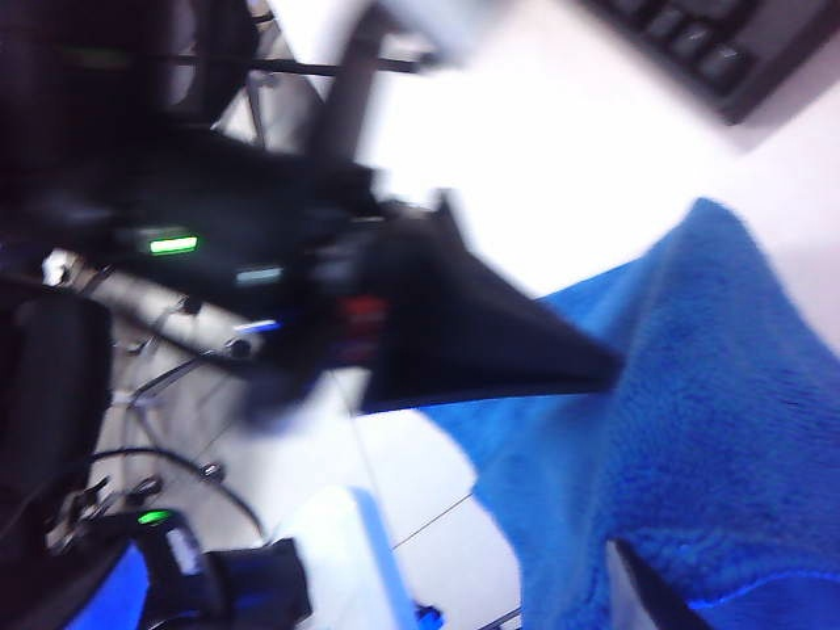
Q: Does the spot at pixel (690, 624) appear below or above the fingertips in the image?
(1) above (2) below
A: 2
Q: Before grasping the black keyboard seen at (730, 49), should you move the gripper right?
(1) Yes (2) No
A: 1
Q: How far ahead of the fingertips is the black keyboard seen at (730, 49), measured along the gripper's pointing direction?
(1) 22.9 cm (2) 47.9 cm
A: 1
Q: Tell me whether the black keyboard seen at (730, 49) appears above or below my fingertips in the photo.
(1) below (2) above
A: 2
